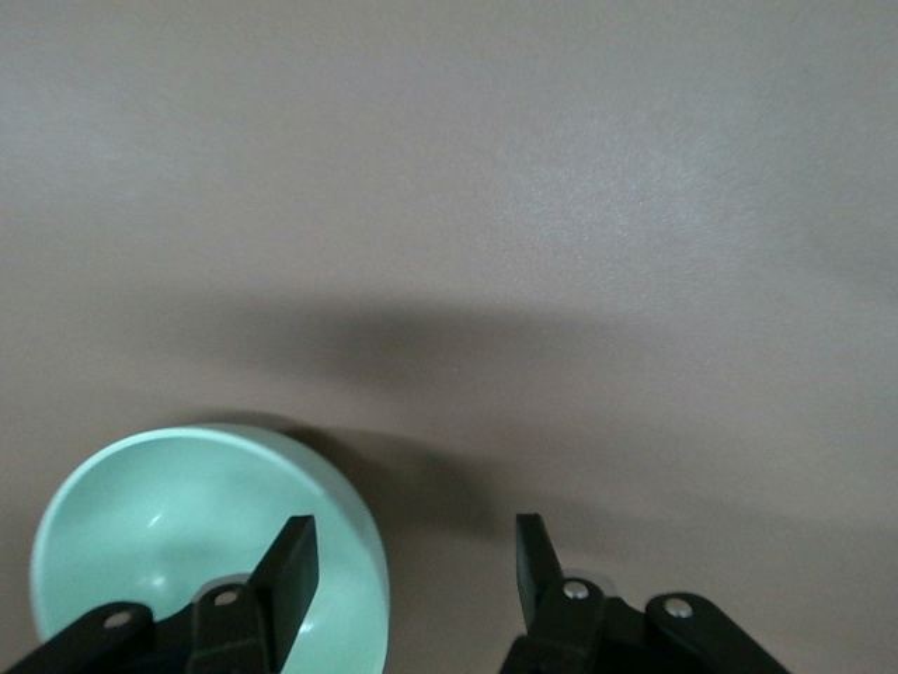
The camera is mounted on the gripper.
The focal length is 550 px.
Q: lateral offset of the green bowl at 205,541 from the end effector's fingertips.
[A] 9.8 cm to the left [B] 9.8 cm to the right

A

For this image, determine the depth of the green bowl at 205,541.
[A] 47.2 cm [B] 66.3 cm [C] 33.6 cm [D] 23.9 cm

D

